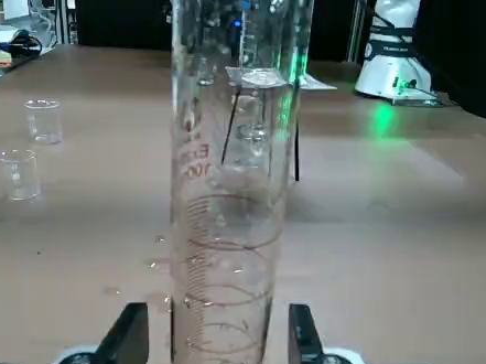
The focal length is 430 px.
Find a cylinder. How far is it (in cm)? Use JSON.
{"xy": [238, 19], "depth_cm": 8.7}
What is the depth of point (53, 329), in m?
0.311
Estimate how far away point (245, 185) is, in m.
0.102
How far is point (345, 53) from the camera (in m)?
1.777
